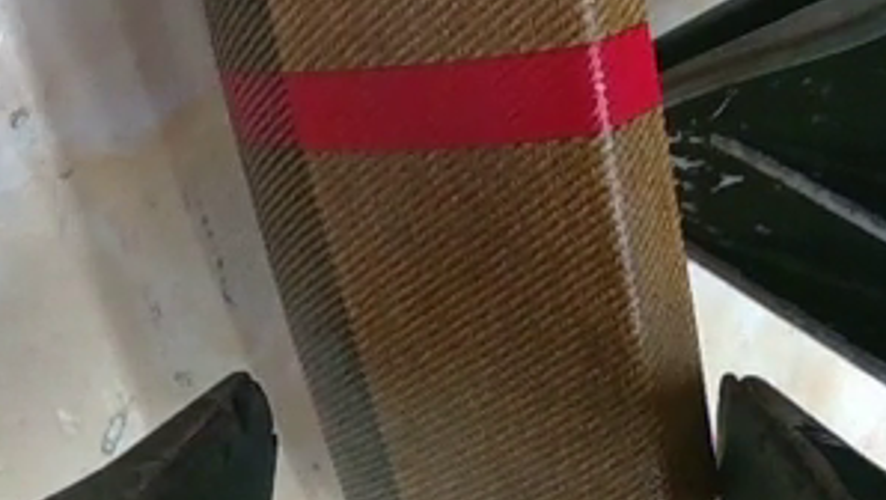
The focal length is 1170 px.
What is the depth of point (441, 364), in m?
0.137
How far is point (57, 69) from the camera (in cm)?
16.2
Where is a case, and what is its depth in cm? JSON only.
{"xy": [444, 138], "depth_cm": 12.5}
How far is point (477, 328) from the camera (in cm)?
13.3
